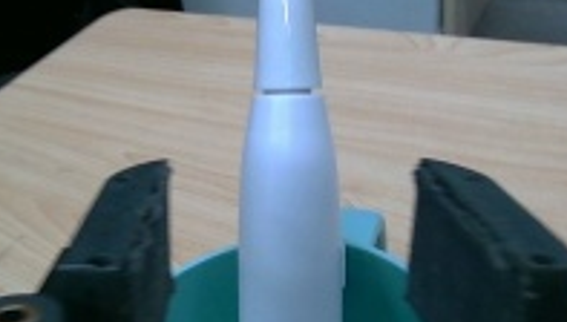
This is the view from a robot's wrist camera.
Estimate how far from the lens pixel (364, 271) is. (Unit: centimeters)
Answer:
16.0 centimeters
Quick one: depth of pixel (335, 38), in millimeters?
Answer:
462 millimeters
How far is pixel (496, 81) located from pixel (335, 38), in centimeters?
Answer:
12.5 centimeters
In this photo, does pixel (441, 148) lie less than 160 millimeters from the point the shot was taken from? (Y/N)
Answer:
N
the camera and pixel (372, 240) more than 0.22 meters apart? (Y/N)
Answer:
N
